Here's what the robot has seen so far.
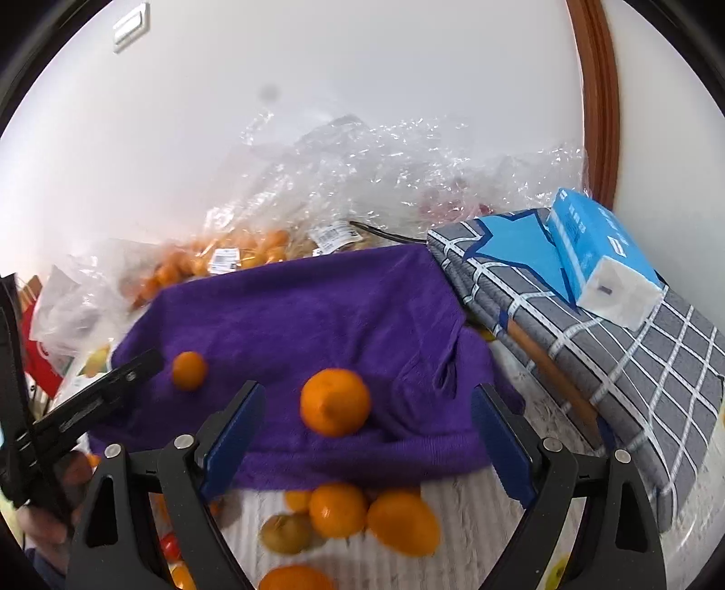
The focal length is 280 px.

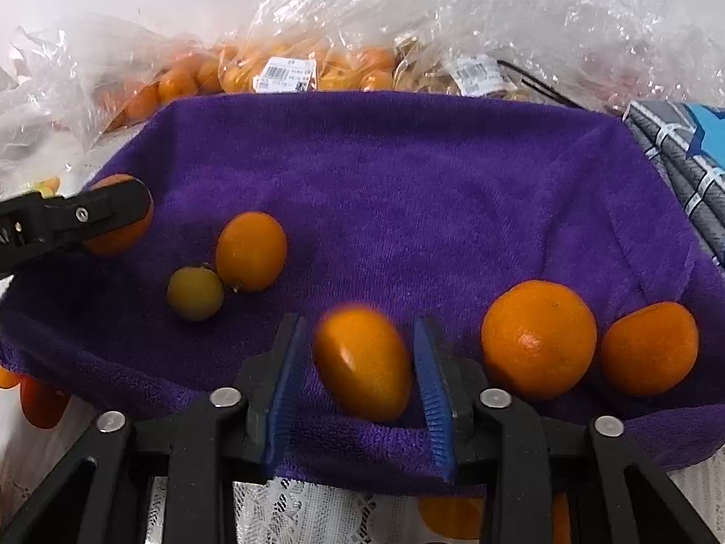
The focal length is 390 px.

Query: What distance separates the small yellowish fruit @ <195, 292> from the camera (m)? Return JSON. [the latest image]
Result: {"estimate_m": 0.150}
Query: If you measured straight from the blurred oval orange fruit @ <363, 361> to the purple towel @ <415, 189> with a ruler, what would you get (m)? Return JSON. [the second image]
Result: {"estimate_m": 0.124}
